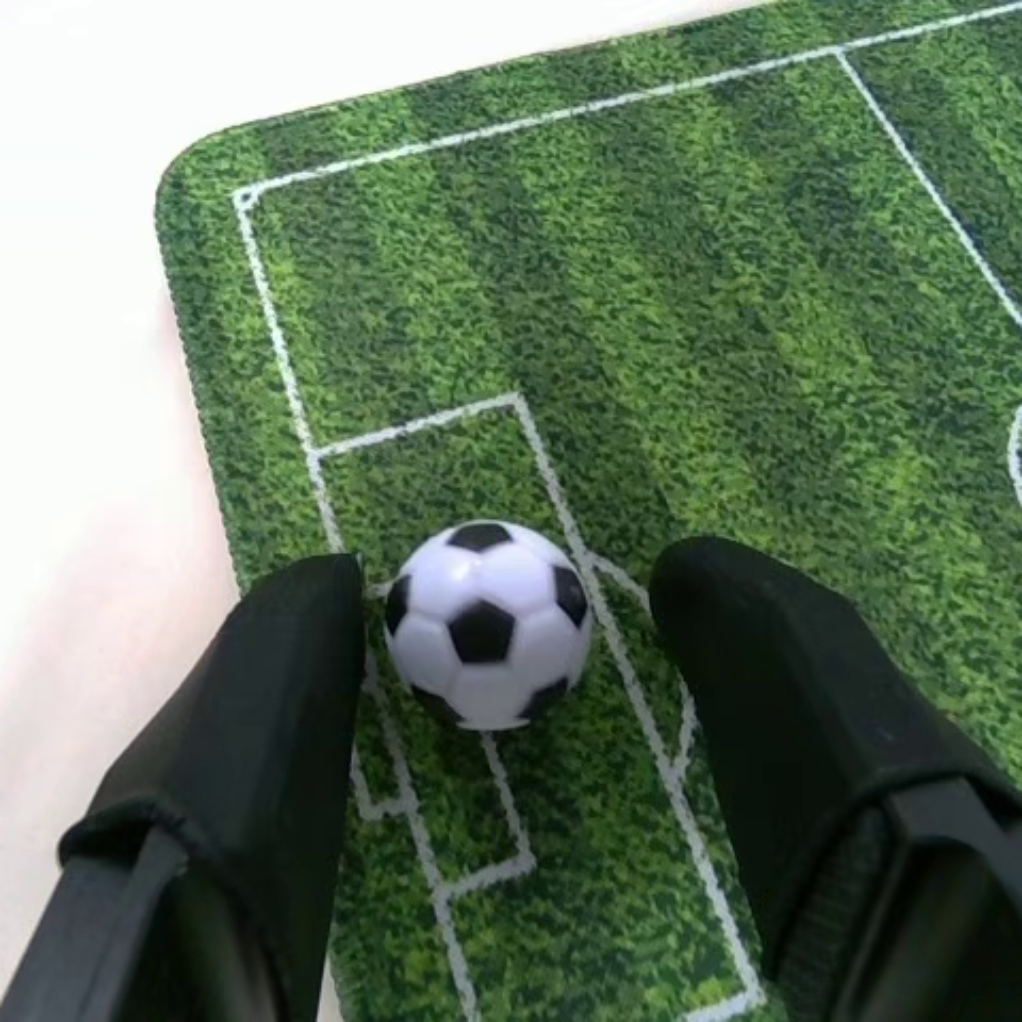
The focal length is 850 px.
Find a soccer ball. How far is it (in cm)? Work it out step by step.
Location: (486, 629)
Opposite edges: (424, 543), (552, 702)
Apparent size = sqrt((552 - 424)**2 + (702 - 543)**2) = 204 px
Real size ~ 2.2 cm
Distance = focal length * real size / apparent size = 850 * 2.2 / 204 = 9.2 cm
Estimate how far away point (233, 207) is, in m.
0.135
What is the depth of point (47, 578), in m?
0.122
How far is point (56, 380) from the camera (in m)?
0.134
